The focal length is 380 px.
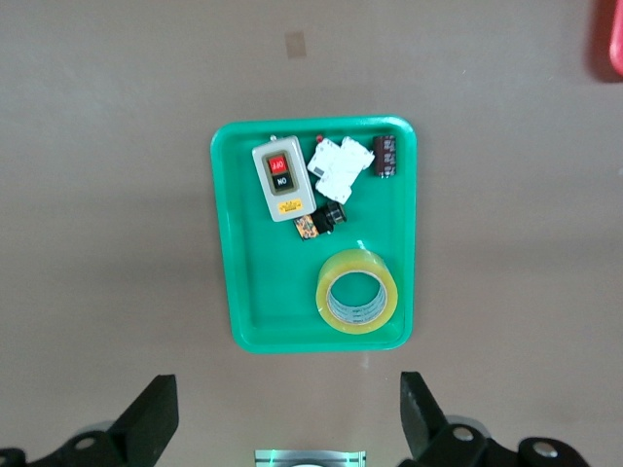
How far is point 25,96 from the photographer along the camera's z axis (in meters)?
0.493

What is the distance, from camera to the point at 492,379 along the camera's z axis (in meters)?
0.601

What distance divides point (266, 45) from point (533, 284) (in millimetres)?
502

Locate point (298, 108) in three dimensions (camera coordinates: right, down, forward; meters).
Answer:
(-0.021, -0.168, 0.490)

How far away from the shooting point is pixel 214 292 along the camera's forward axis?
0.568m

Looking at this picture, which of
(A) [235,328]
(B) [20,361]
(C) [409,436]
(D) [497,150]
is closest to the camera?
(C) [409,436]

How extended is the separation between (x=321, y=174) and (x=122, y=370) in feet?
1.497

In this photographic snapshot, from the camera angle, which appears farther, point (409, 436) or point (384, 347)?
point (384, 347)

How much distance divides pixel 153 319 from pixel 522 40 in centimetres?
64.0

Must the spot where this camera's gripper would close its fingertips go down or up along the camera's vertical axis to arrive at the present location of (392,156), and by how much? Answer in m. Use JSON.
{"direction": "up", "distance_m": 0.167}

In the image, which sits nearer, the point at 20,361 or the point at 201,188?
the point at 201,188

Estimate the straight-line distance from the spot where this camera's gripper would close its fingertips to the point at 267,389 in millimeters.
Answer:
492

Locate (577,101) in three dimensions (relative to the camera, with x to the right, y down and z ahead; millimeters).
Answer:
(339, -176, 482)

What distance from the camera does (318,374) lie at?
605 mm

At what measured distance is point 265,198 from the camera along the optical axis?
524 millimetres

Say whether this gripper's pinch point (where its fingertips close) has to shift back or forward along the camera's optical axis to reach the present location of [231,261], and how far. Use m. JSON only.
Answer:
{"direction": "forward", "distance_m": 0.360}

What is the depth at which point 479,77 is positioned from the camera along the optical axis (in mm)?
476

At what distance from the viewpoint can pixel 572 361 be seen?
58.9 cm

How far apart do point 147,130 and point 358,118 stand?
28.1 centimetres

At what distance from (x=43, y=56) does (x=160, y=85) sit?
5.92 inches

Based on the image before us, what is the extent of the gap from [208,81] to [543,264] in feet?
1.742

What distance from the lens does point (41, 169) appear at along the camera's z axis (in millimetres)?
520

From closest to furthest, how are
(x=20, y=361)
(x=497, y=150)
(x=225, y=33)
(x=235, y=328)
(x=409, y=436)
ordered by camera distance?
(x=409, y=436)
(x=225, y=33)
(x=497, y=150)
(x=235, y=328)
(x=20, y=361)

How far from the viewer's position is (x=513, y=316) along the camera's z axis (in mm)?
570

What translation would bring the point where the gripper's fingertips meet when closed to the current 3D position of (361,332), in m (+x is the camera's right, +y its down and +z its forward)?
(0.076, 0.070, 0.364)

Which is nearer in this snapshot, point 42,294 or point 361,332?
point 361,332

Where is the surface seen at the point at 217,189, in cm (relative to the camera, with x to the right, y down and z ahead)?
(-12.8, -6.4, 49.8)
